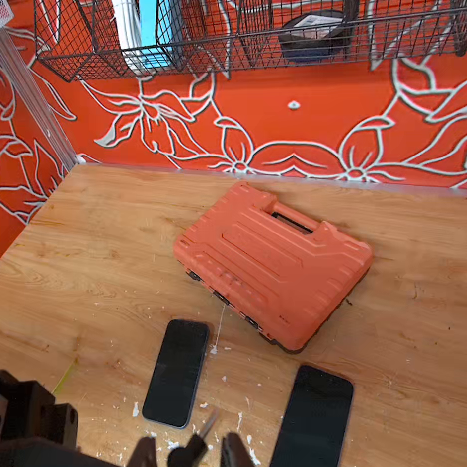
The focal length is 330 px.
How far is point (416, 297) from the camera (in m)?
0.47
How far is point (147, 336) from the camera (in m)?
0.55
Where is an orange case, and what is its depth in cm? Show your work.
Pixel: (280, 264)
Opposite edges: (213, 206), (336, 307)
Size in pixels = sqrt((336 - 213)^2 + (307 - 206)^2) = 159 px
Physical size: about 25.8 cm
Distance = focal length * physical size / size in pixels = 330 * 25.8 / 159 = 53.5 cm
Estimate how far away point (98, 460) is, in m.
0.14
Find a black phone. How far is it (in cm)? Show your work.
Pixel: (171, 392)
Opposite edges: (155, 366), (199, 377)
Size in pixels = sqrt((199 - 155)^2 + (377 - 366)^2) = 45 px
Physical size: about 7.0 cm
Distance = focal length * physical size / size in pixels = 330 * 7.0 / 45 = 51.3 cm
